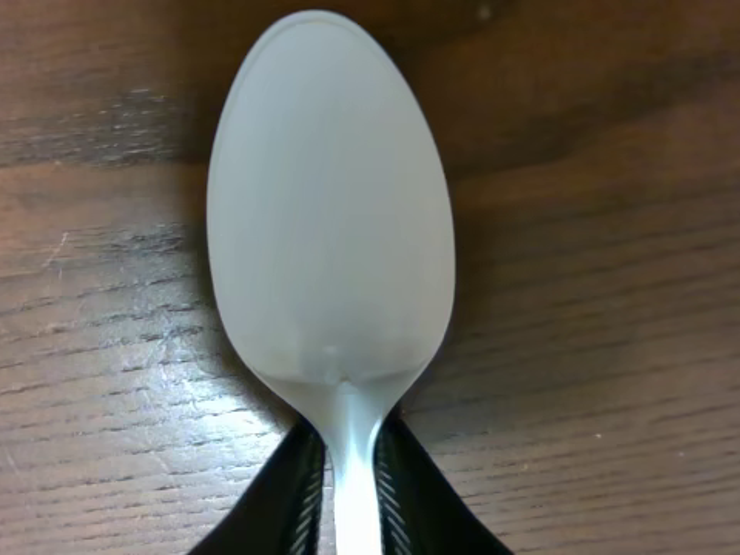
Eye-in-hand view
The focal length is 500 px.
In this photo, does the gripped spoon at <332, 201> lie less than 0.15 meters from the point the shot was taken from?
yes

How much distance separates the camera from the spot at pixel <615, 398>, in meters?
0.092 meters

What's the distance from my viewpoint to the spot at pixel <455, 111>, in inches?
2.8 inches

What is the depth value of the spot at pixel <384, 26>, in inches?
2.6 inches

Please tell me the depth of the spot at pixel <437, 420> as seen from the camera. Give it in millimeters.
92 millimeters

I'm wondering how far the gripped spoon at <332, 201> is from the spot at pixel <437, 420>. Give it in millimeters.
46 millimeters

